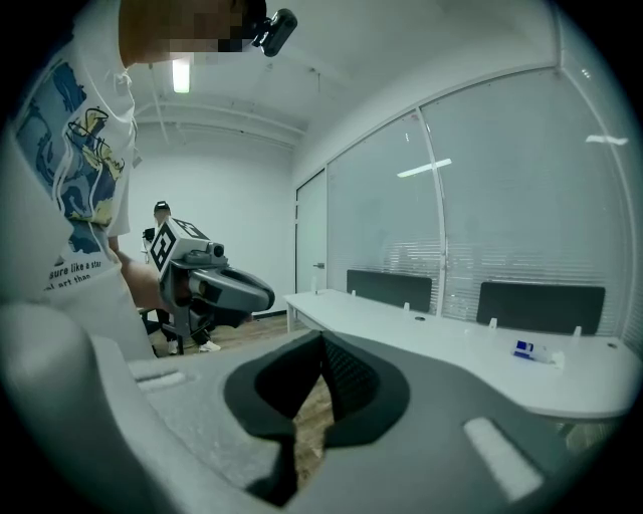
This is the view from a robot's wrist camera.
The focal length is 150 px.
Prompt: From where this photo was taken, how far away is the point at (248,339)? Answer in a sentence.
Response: The distance between the camera and the point at (248,339) comes out to 179.6 centimeters.

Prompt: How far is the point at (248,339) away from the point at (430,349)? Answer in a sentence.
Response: Between the point at (248,339) and the point at (430,349), the distance is 209.0 centimeters.

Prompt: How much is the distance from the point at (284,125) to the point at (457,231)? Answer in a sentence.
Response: The point at (457,231) lies at a distance from the point at (284,125) of about 296.1 centimeters.

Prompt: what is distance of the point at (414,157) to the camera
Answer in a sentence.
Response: The point at (414,157) sits 94.7 centimeters from the camera.

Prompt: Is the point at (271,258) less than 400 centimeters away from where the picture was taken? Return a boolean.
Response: True

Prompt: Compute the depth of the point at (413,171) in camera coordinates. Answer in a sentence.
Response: The point at (413,171) has a depth from the camera of 97.2 centimeters.

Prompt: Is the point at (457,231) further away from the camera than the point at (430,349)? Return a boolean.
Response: True

